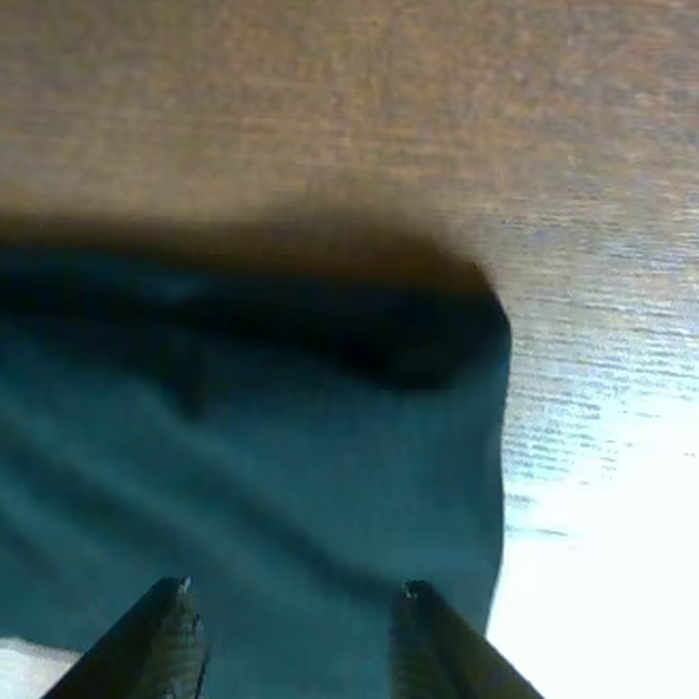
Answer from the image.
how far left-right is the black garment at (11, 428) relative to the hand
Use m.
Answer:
left: 0.072 metres
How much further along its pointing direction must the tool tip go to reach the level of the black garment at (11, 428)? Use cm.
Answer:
8.0 centimetres
